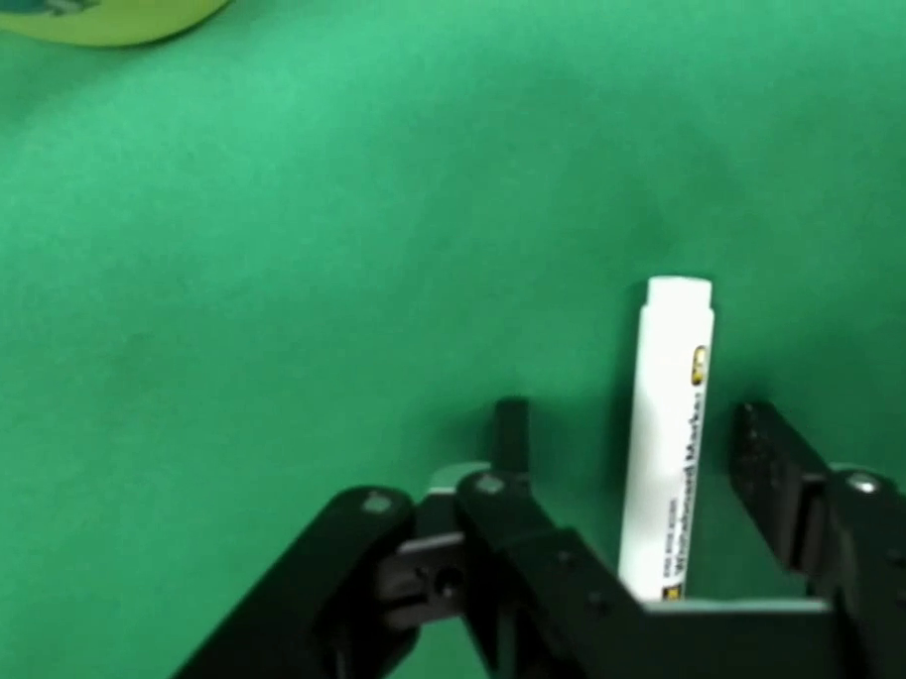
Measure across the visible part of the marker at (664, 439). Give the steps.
True size ≈ 1.5 cm
Opposite edges: (629, 436), (700, 442)
Size in the image = √((700 − 629)² + (442 − 436)²) = 71 px
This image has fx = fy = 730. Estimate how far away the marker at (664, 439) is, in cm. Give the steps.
Distance from the camera = focal length × true size ÷ size in the image = 730 × 1.5 ÷ 71 = 15.4 cm
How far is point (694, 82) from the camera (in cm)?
14.6
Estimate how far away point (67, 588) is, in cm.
17.5
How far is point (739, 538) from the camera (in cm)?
17.2
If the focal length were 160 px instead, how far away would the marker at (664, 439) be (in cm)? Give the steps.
Distance from the camera = focal length × true size ÷ size in the image = 160 × 1.5 ÷ 71 = 3.4 cm
